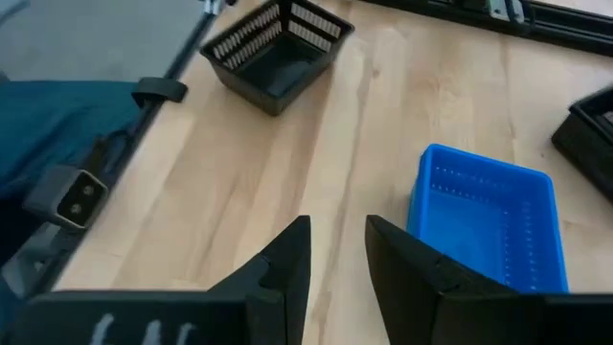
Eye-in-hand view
Measured sideways from the fingers, the position of the blue basket at pixel (488, 220) is 174mm to the right.
Projected onto the approach axis, the distance from the fingertips to the blue basket at pixel (488, 220) comes to 183mm.
